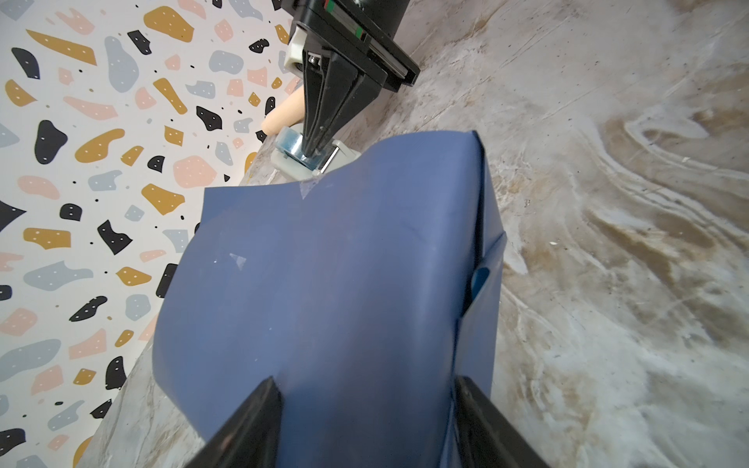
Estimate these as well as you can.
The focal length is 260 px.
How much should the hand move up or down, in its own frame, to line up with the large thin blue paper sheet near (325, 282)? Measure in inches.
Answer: up 1.1
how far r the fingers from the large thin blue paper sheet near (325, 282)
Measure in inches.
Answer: 1.7
